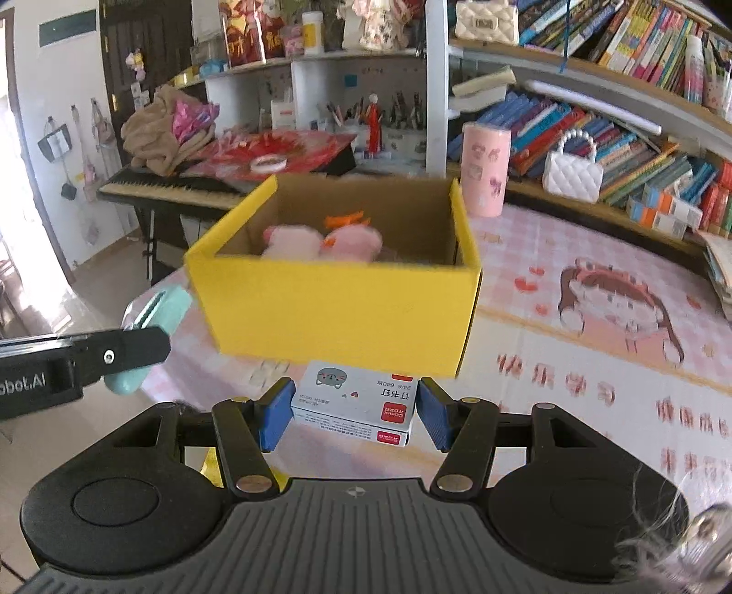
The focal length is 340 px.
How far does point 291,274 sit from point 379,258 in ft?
0.418

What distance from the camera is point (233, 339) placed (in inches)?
12.38

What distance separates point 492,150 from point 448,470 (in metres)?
0.556

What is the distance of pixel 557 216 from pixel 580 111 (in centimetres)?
23.9

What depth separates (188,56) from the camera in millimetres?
1137

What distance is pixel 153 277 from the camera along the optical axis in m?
1.254

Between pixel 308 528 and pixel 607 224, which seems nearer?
pixel 308 528

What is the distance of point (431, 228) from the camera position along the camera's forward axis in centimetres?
42.5

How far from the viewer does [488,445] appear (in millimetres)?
70

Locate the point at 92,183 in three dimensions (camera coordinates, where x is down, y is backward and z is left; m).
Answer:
(-0.838, -1.771, 1.825)

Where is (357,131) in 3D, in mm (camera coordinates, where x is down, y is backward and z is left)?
(-460, -836, -13)

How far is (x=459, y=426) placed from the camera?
0.090 metres

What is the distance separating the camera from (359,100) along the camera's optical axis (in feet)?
3.075

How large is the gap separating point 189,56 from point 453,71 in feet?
4.197

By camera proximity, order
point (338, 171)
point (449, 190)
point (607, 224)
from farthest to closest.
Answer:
point (338, 171)
point (607, 224)
point (449, 190)

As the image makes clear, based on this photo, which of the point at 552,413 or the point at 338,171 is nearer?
the point at 552,413

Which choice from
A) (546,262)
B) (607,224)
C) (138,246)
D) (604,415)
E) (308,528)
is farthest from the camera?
(138,246)

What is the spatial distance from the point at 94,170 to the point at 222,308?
95.97 inches

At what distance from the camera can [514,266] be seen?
44.2 cm

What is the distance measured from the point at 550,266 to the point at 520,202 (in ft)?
0.861

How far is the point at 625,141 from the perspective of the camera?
1.533ft

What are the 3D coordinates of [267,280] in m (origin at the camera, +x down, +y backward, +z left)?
(-0.018, -0.259, 0.066)
